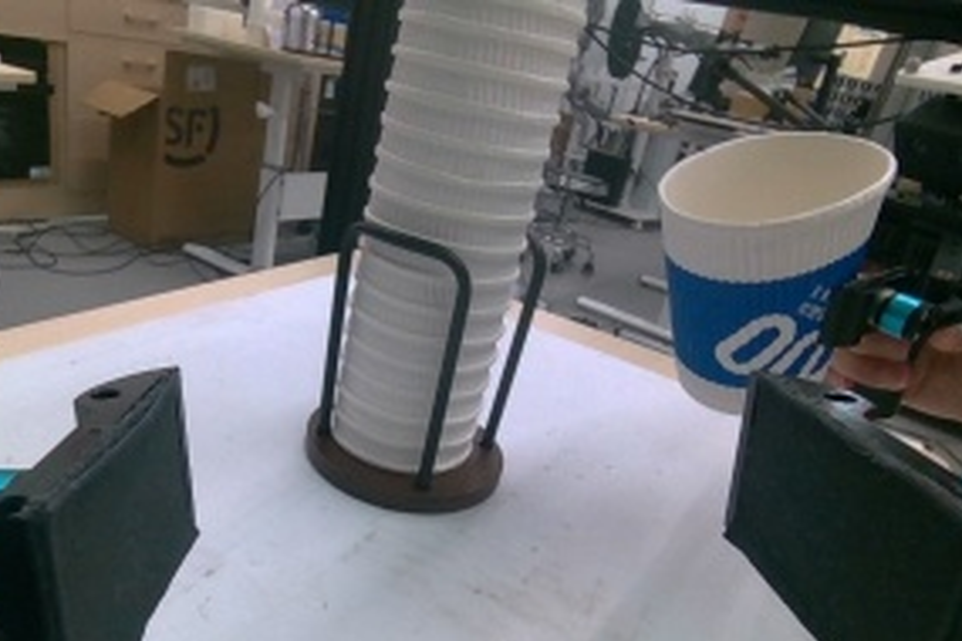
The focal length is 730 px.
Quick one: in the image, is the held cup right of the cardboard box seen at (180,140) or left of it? right
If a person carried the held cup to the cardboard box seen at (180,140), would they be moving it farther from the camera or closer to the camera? farther
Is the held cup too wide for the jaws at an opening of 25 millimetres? yes
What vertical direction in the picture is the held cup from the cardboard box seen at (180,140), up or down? down
